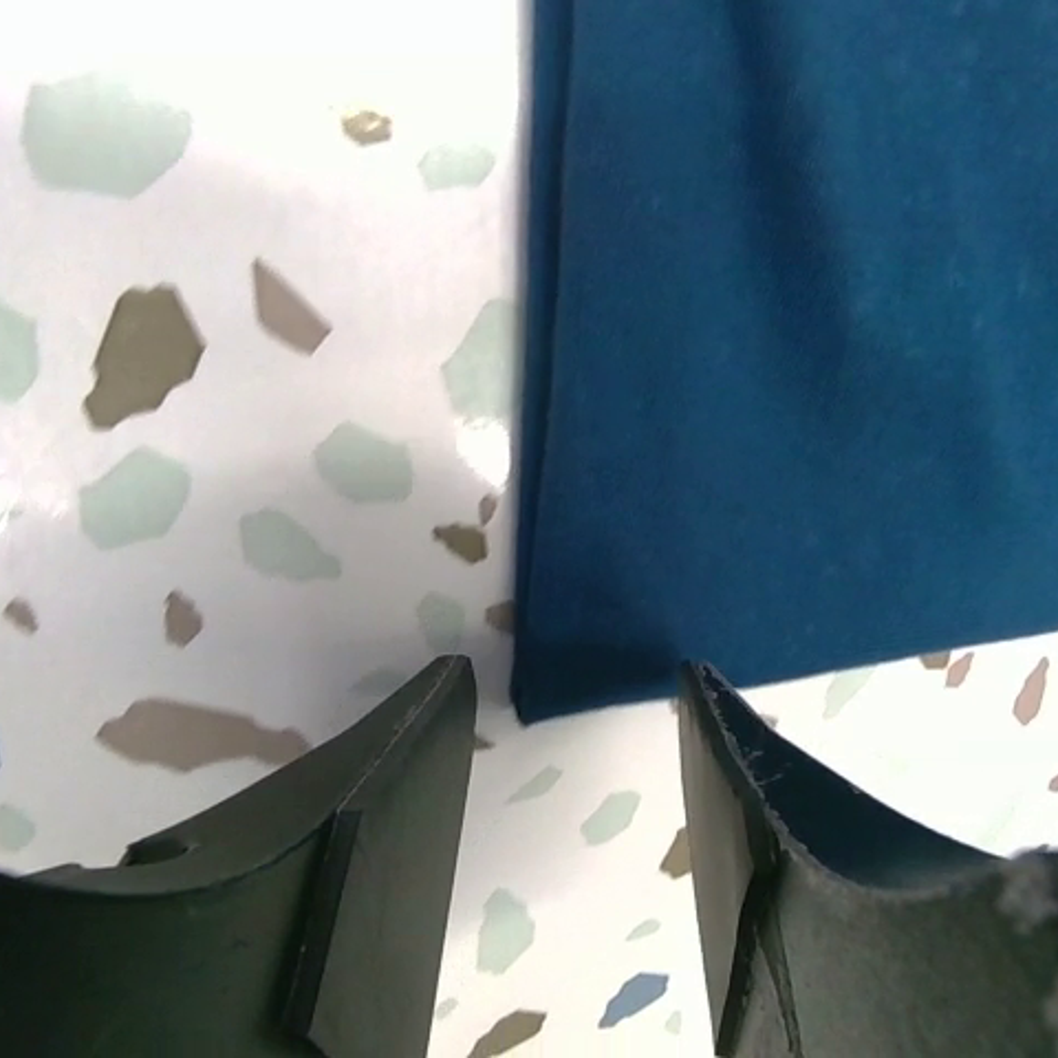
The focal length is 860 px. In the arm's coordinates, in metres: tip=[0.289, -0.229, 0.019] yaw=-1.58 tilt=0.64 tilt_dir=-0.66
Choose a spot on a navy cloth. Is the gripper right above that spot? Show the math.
Navy cloth: at (922, 292)
Spot straight below the gripper: (551, 652)
Offset right in the picture: about 0.076 m
Offset up in the picture: about 0.062 m
Picture right, in the arm's axes = (cos(yaw), sin(yaw)) = (cos(-1.58), sin(-1.58)) = (-0.009, -1.000)
Picture up, in the arm's axes = (-sin(yaw), cos(yaw)) = (1.000, -0.009)
Move = offset right * picture right + offset up * picture up = 0.076 * (-0.009, -1.000) + 0.062 * (1.000, -0.009) = (0.061, -0.077) m
New position = tip + move = (0.289, -0.229) + (0.061, -0.077) = (0.350, -0.306) m
Distance to move = sqrt(0.061^2 + (-0.077)^2) = 0.098 m
Lined up (within 0.02 m)? 0.098 >= 0.02, so no
